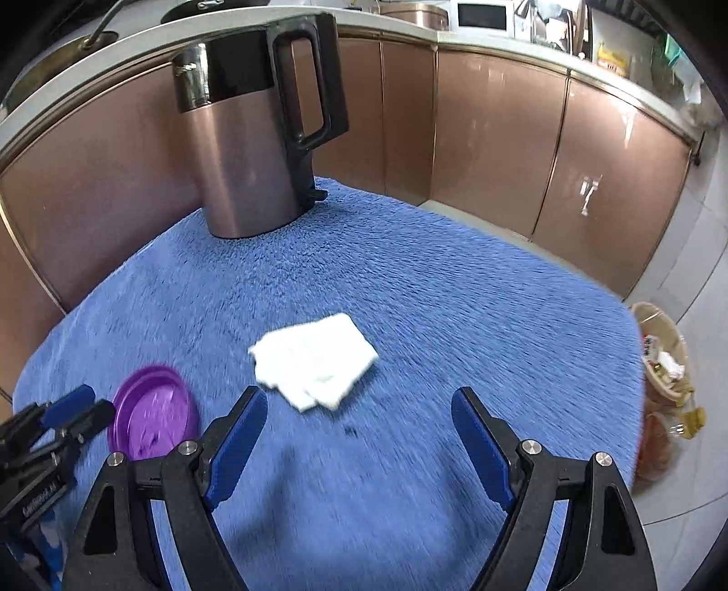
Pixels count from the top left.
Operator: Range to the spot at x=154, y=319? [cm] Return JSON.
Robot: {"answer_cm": 22.1}
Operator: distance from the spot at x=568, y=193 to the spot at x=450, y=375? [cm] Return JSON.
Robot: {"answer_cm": 90.2}
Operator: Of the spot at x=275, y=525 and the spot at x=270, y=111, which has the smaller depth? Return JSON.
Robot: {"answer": "spot at x=275, y=525"}
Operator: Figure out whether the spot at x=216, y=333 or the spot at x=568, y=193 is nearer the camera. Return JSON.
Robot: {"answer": "spot at x=216, y=333"}
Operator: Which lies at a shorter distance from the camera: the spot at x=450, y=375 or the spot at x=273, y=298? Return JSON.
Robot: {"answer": "spot at x=450, y=375"}
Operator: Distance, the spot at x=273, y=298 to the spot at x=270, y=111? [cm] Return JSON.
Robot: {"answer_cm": 19.0}
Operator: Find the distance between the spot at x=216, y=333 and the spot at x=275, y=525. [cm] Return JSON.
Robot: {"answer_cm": 15.2}
